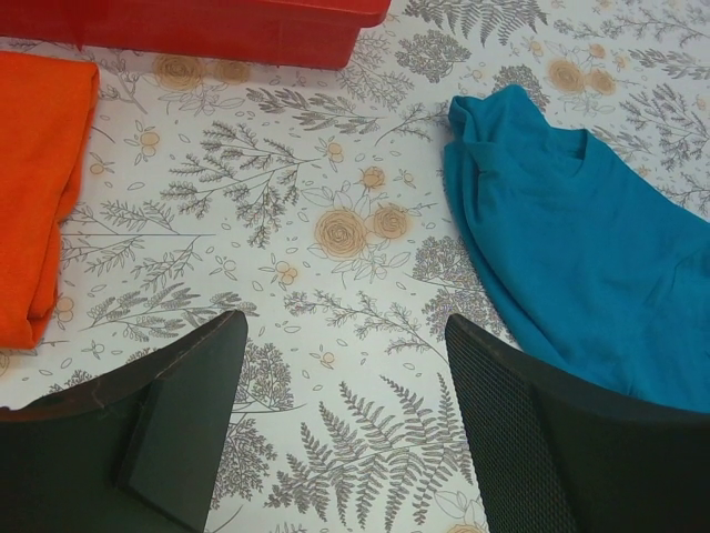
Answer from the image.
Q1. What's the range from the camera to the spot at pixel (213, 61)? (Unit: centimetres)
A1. The spot at pixel (213, 61) sits about 34.6 cm away.

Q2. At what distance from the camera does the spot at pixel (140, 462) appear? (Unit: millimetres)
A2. It's roughly 76 mm from the lens.

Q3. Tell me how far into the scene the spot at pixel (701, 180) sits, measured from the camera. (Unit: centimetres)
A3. The depth is 42.1 cm.

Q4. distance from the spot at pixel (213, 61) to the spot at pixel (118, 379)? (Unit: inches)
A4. 12.9 in or so.

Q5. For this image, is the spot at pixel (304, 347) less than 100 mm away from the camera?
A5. No.

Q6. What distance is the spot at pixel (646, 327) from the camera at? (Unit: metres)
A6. Looks like 0.337 m.

